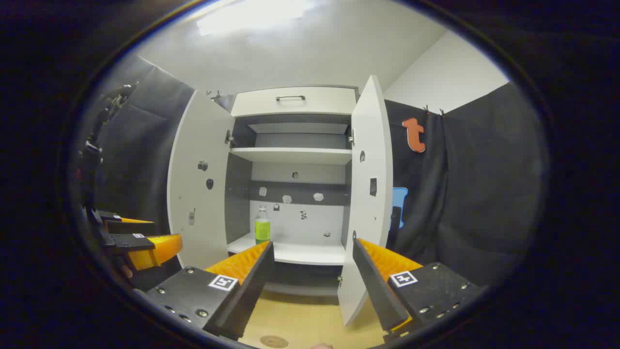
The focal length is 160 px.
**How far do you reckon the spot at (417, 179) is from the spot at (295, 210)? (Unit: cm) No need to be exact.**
approximately 81 cm

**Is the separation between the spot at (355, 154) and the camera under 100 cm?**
yep

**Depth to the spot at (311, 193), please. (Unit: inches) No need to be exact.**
approximately 31 in

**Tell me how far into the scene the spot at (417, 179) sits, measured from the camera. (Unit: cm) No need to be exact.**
approximately 85 cm

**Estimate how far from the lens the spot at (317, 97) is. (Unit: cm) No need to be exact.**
approximately 53 cm

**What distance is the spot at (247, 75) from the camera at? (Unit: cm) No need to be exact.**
approximately 160 cm

